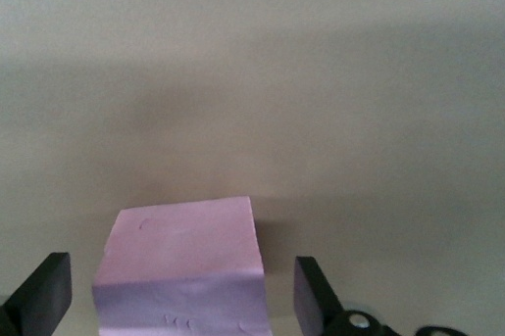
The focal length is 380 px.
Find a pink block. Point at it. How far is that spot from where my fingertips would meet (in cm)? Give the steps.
Where the fingertips would meet: at (183, 275), depth: about 16.4 cm
Pink block: at (178, 284), depth: about 12.9 cm
Ahead = object depth - fingertip depth = 12.9 - 16.4 = -3.5 cm
Right of the fingertips: about 0.1 cm
Down from the fingertips: about -1.0 cm
Straight-line distance = sqrt(ahead^2 + right^2 + down^2) = sqrt((-3.5)^2 + 0.1^2 + (-1.0)^2) = 3.6 cm
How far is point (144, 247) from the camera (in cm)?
14.7
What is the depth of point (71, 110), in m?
0.17
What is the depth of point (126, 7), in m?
0.15
